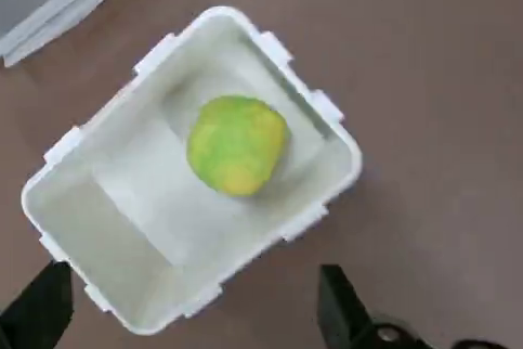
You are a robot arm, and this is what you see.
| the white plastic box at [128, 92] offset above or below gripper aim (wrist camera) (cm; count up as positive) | 6.1 |
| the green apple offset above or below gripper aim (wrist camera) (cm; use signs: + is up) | 2.0 |
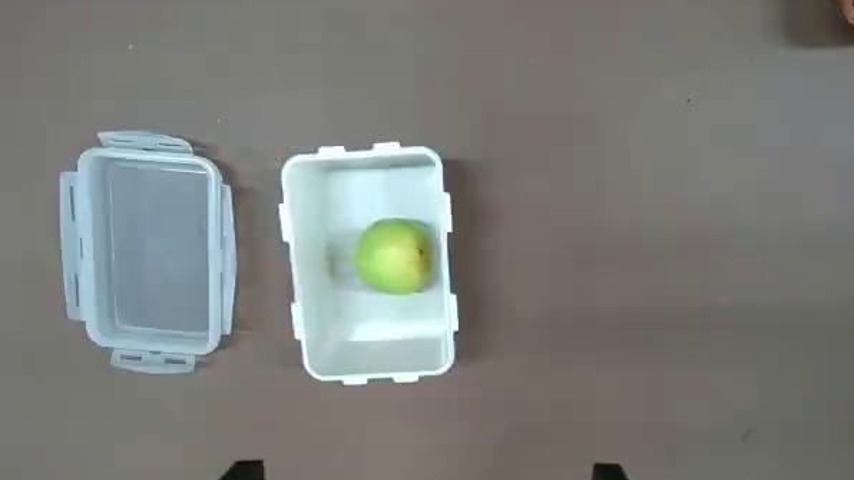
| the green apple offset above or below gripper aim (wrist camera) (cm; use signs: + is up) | 3.3 |
